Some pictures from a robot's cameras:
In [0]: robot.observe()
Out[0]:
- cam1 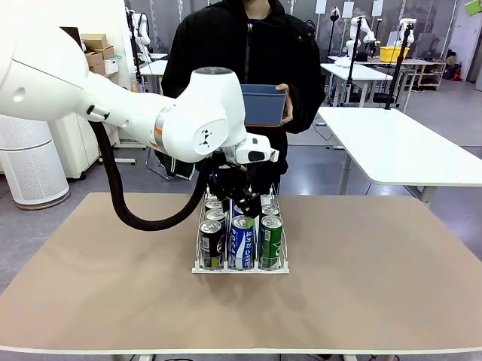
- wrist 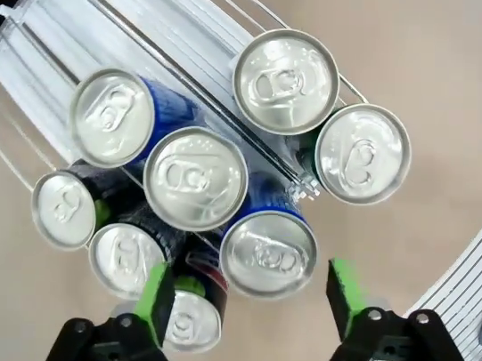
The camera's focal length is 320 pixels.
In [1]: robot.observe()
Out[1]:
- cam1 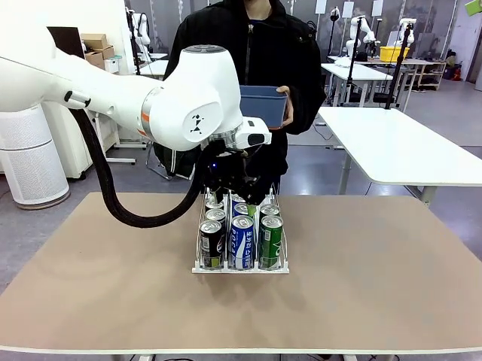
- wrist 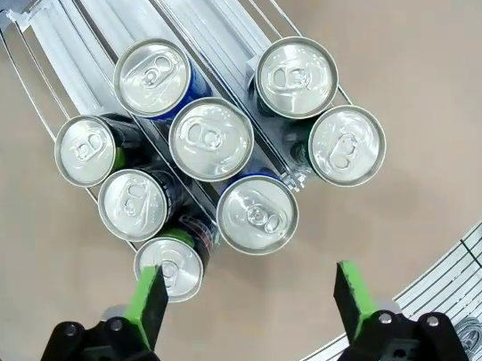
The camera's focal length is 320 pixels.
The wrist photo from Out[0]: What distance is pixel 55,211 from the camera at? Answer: Roughly 18.4cm.
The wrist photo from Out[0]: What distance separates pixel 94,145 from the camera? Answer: Maybe 15.7cm.
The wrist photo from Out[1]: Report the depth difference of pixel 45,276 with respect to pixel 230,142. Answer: 16.6cm, approximately.
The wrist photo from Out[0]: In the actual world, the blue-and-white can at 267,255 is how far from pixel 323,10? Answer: Just about 23.4cm.
